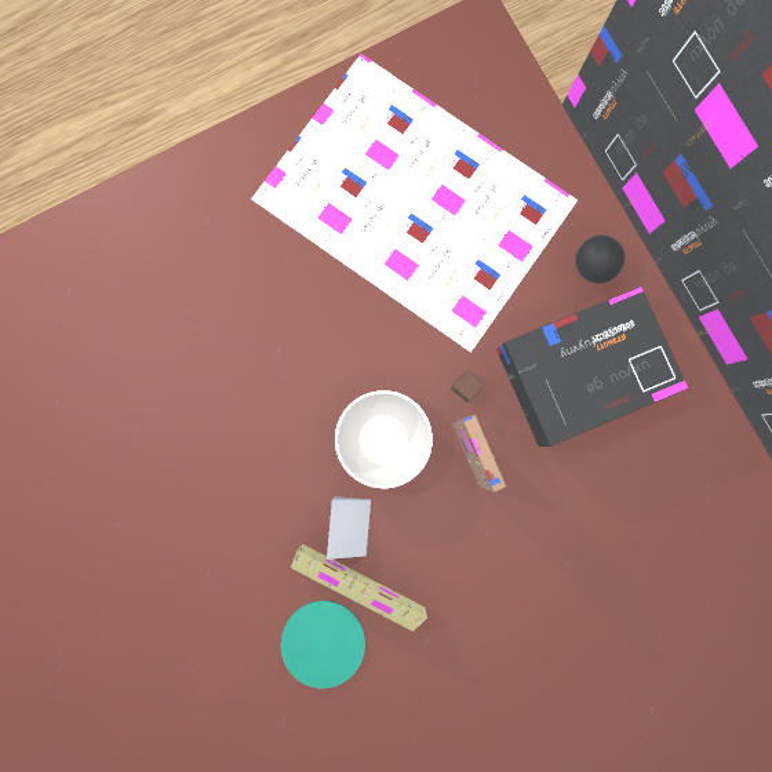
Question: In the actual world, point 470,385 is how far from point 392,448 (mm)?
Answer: Roughly 107 millimeters

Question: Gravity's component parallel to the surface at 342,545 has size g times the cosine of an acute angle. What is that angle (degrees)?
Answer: Roughly 45°

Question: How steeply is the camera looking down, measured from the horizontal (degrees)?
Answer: Roughly 84°

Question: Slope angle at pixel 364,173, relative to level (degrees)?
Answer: Roughly 0°

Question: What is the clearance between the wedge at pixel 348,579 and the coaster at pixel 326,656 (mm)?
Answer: Roughly 9 millimeters

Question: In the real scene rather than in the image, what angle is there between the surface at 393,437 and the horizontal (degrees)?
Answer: Roughly 0°

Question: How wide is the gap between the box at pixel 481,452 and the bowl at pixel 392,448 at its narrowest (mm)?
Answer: Roughly 26 millimeters

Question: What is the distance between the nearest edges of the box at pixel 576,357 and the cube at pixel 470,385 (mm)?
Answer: Roughly 31 millimeters

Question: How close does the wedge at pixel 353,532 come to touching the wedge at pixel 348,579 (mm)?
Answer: Roughly 4 millimeters

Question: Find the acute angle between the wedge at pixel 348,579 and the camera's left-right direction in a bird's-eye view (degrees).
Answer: Roughly 27°

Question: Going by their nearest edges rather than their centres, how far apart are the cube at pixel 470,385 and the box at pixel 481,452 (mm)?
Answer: Roughly 18 millimeters

